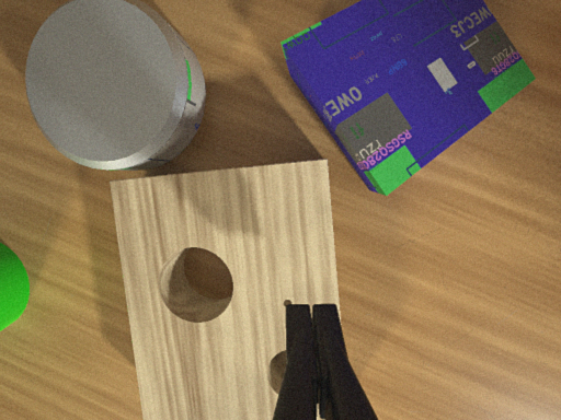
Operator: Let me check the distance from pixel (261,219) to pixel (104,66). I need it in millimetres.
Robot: 105
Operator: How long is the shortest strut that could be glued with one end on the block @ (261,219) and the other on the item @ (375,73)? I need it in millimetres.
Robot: 10
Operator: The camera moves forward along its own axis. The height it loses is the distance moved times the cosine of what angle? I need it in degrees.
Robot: 9
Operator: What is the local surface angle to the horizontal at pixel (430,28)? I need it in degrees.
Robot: 26
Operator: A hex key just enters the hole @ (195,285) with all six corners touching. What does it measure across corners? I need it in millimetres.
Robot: 39
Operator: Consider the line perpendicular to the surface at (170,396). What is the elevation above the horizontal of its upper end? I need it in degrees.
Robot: 90
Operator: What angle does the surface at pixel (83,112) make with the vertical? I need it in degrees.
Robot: 90
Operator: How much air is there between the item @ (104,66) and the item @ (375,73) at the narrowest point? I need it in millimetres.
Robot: 47
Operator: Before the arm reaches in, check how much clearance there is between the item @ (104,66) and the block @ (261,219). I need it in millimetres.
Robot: 5
